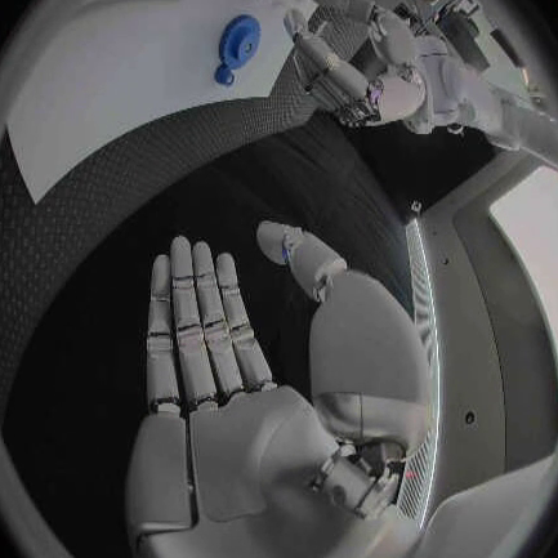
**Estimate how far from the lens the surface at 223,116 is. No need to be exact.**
238 mm

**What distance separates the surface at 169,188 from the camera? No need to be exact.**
247 mm

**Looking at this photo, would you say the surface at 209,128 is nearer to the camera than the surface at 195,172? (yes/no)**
yes

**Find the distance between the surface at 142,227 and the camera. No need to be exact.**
206 mm

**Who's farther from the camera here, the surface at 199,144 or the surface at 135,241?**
the surface at 199,144

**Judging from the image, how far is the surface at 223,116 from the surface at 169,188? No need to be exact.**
135 mm

